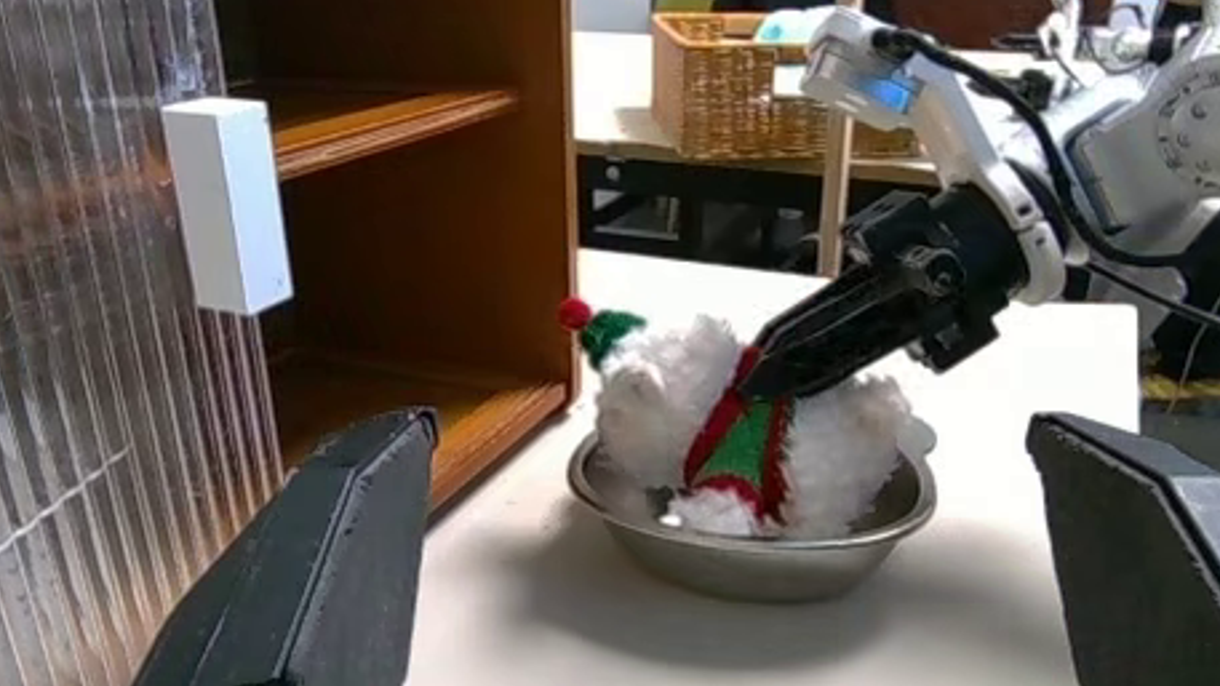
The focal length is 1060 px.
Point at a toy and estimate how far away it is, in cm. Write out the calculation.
Position in the image: (794, 468)
Edges: (601, 388), (878, 485)
Apparent size = sqrt((878 - 601)^2 + (485 - 388)^2) = 293 px
Physical size: about 11.4 cm
Depth = focal length * physical size / apparent size = 1060 * 11.4 / 293 = 41.2 cm
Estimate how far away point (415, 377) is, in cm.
54.9
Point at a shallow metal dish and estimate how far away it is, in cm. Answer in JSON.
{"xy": [711, 564], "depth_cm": 38.7}
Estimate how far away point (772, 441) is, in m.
0.402
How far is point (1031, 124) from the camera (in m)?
0.394
